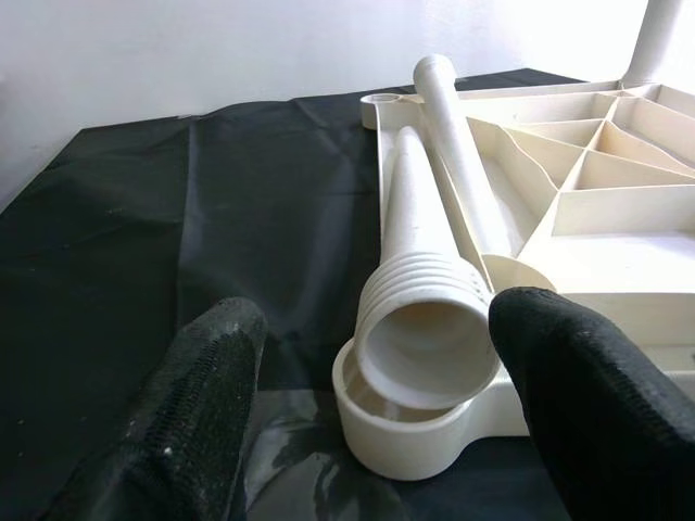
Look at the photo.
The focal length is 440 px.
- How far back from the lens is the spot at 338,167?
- Roughly 17.4 inches from the viewpoint.
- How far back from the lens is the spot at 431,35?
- Roughly 27.3 inches from the viewpoint.
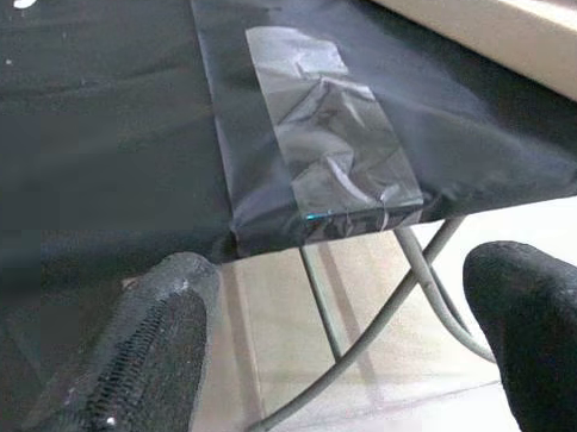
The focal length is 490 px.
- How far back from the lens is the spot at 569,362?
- Roughly 2.6 inches from the viewpoint.
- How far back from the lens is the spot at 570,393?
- Roughly 2.6 inches from the viewpoint.
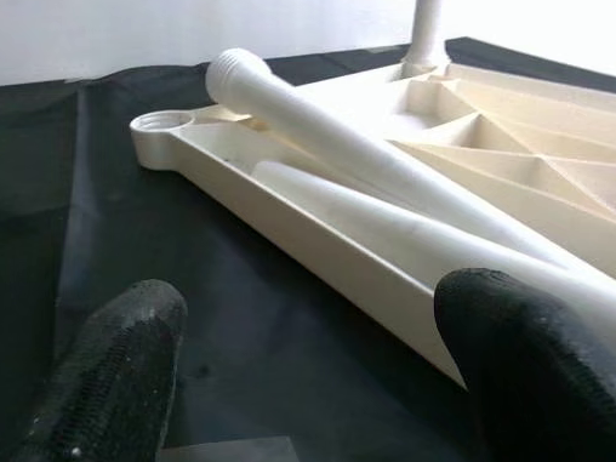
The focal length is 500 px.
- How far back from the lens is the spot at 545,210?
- Roughly 9.8 inches from the viewpoint.
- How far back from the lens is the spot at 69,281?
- Roughly 10.9 inches from the viewpoint.
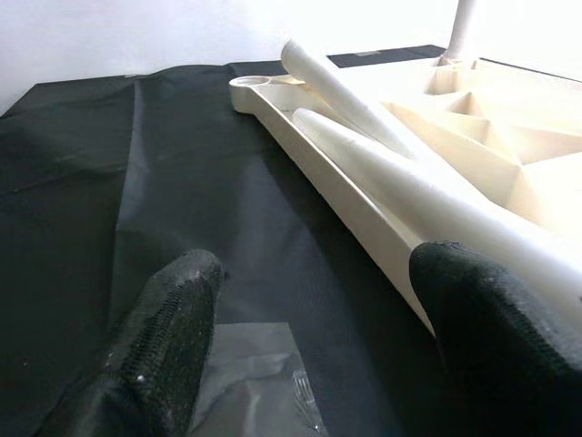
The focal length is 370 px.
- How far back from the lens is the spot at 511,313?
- Roughly 2.5 inches from the viewpoint.
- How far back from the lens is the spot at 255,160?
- Roughly 13.6 inches from the viewpoint.
